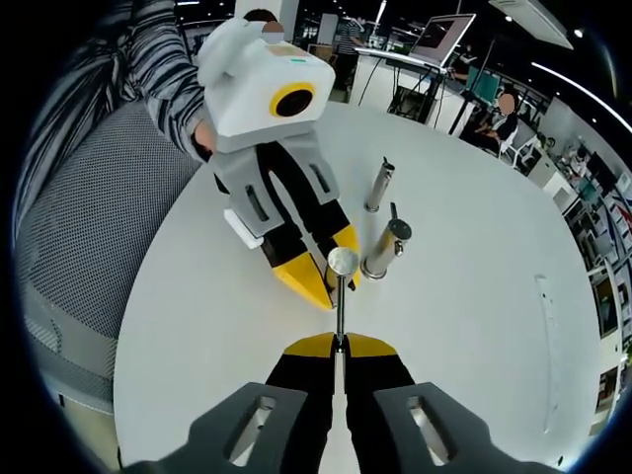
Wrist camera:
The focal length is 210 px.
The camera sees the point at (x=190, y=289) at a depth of 15.8 cm.
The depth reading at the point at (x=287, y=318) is 16.1 cm.
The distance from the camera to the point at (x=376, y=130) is 37.5 cm.
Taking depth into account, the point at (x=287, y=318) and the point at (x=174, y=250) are 14.0 cm apart.
